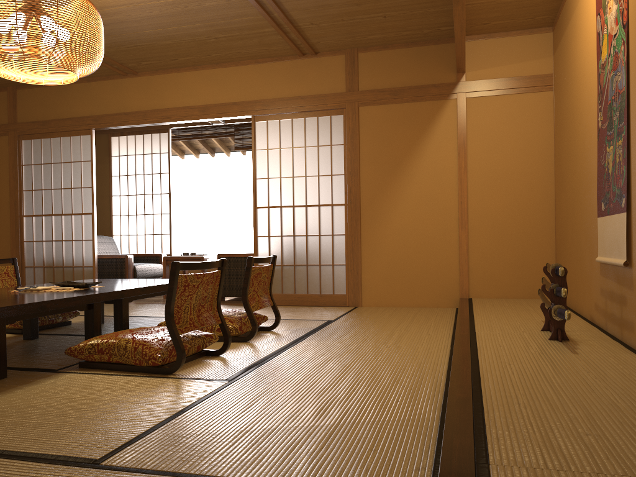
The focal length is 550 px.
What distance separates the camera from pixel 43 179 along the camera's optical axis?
379 inches

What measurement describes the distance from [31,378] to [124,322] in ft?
3.12

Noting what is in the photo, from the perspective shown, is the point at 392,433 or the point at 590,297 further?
the point at 590,297

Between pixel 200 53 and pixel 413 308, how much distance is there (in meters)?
3.21

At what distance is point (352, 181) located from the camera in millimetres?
5343

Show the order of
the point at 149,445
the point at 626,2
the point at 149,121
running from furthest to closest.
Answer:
the point at 149,121
the point at 626,2
the point at 149,445

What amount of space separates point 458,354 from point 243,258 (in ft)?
12.5

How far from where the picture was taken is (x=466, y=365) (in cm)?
232

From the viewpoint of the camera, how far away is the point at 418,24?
15.6ft

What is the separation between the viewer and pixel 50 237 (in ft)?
31.5

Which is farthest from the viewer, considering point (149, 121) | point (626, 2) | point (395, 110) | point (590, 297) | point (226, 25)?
point (149, 121)

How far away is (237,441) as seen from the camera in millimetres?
1739

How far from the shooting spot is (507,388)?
1946 millimetres

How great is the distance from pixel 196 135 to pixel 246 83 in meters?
2.29

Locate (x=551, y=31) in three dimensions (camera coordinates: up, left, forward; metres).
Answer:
(1.93, -2.07, 4.86)

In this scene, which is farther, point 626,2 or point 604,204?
point 604,204

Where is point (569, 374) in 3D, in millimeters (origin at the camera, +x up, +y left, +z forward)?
(-485, -976, 2140)

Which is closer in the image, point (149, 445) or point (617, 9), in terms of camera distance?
point (149, 445)

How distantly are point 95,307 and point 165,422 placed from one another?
159 cm

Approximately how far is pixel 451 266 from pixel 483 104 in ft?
4.97

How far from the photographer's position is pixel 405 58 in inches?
205

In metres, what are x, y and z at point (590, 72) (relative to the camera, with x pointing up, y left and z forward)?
(1.11, -1.70, 3.44)

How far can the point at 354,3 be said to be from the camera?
14.2ft
